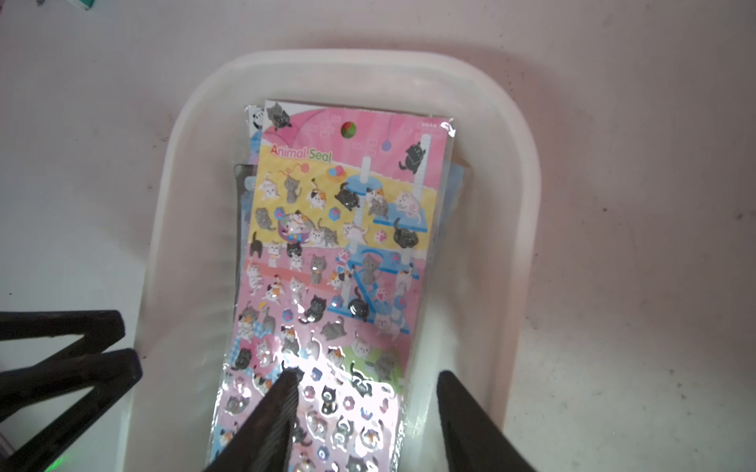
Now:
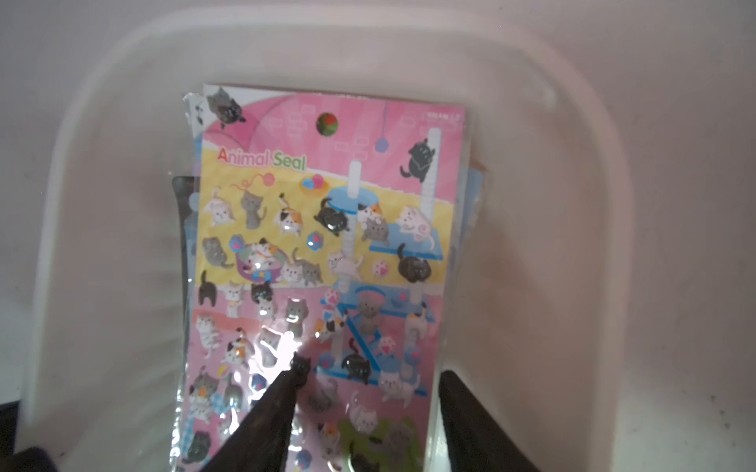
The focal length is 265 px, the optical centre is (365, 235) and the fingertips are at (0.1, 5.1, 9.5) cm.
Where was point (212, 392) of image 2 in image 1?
[254, 320]
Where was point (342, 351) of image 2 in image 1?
[349, 296]
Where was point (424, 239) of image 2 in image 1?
[413, 216]
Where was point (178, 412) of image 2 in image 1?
[229, 336]
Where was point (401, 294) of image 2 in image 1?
[395, 256]
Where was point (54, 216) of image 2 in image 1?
[168, 189]
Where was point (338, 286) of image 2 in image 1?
[349, 248]
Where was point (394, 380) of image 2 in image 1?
[385, 320]
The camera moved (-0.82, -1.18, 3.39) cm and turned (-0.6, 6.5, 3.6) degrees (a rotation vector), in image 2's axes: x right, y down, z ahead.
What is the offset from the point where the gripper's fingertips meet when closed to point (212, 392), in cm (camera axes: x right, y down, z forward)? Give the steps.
Same point in image 1: (254, 320)
Lens distortion: small
With the camera's turn undone = (254, 320) rotated by (0.6, -6.5, -3.6) degrees = (223, 330)
Shift in y = 330 − 392 = -62 px
Pixels from centre = 330 − 235 = 95 px
Depth = (focal length × move down − pixels from centre × move ahead) / shift = (265 × (-1.18) − 95 × 3.39) / (-62) = (-312.7 − 322.05) / (-62) = -634.75 / (-62) = 10.2 cm
Right of the camera ≈ -5.9 cm
Down from the camera ≈ 5.7 cm
From the fingertips = (right, down, depth) − fingertips = (-5.9, 5.7, 10.2) − (0.1, 5.1, 9.5) = (-6.0, 0.6, 0.7) cm
Between the fingers? no
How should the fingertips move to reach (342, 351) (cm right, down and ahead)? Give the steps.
Same point in image 1: (349, 296)
Lens distortion: small
With the camera's turn undone = (349, 296) rotated by (0.6, -6.5, -3.6) degrees = (322, 296)
Shift in y = 296 − 351 = -55 px
Pixels from centre = 296 − 235 = 61 px
Depth = (focal length × move down − pixels from centre × move ahead) / shift = (265 × (-1.18) − 61 × 3.39) / (-55) = (-312.7 − 206.79) / (-55) = -519.49 / (-55) = 9.4 cm
Right of the camera ≈ -0.8 cm
Down from the camera ≈ 3.9 cm
From the fingertips = (right, down, depth) − fingertips = (-0.8, 3.9, 9.4) − (0.1, 5.1, 9.5) = (-0.9, -1.2, -0.1) cm
Between the fingers? maybe
